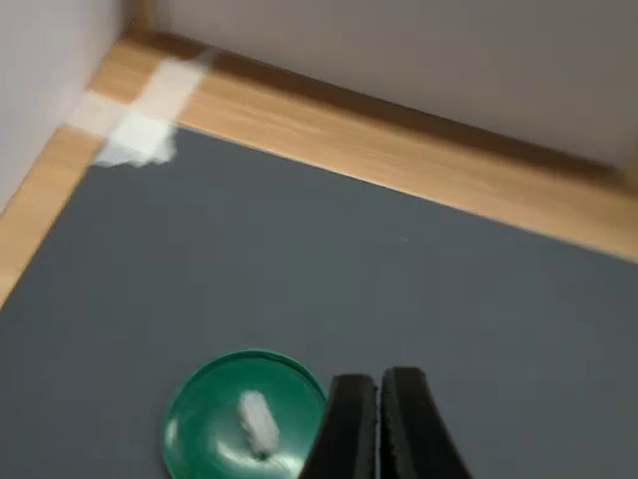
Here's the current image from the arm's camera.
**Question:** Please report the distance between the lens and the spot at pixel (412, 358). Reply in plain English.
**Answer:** 42.0 cm or so.

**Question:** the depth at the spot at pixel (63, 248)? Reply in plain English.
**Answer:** It's roughly 42.9 cm from the lens.

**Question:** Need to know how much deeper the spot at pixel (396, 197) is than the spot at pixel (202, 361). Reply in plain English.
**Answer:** The gap is 7.1 cm.

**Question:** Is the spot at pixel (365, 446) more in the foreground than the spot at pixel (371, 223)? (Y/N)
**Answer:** Y

